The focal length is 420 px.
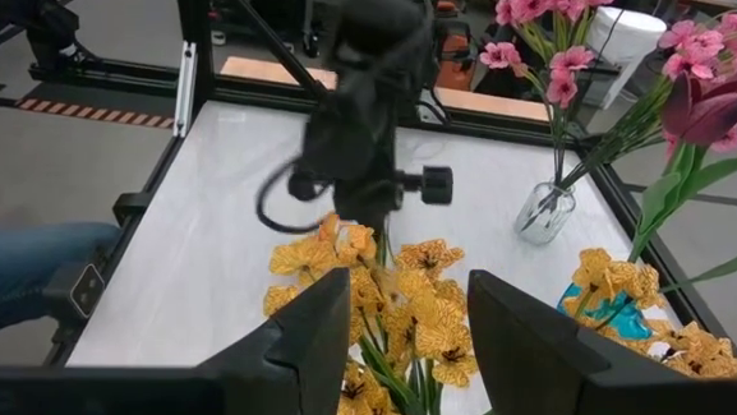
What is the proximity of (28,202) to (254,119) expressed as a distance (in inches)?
54.68

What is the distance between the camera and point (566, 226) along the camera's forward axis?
0.647 meters

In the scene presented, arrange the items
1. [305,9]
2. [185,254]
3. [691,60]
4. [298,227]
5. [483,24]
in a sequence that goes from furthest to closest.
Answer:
[483,24]
[305,9]
[298,227]
[185,254]
[691,60]

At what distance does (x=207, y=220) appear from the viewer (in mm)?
539

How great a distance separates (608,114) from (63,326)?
10.950ft

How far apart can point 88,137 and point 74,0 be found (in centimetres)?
159.9

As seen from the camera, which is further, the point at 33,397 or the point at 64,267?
the point at 64,267

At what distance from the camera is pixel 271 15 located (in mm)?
2732

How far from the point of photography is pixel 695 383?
0.040 metres

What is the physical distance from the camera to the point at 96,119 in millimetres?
1974

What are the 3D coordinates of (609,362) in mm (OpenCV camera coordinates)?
(36, 23, 60)

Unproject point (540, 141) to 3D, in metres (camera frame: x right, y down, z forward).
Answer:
(0.341, -0.131, 0.811)

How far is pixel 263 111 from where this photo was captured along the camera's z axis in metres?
0.740

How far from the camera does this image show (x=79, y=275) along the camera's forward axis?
40.7 centimetres

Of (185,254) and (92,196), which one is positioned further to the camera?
(92,196)

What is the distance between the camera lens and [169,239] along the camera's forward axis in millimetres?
507

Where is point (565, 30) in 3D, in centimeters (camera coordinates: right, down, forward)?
(20.1, -18.2, 41.9)

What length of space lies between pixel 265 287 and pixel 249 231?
0.297 ft

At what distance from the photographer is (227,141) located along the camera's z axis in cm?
66.5

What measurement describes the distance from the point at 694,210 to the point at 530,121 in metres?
2.049

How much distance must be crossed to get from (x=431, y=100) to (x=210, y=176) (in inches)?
17.12

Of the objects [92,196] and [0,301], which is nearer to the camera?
[0,301]

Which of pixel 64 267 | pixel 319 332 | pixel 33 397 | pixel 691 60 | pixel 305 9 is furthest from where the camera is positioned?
pixel 305 9
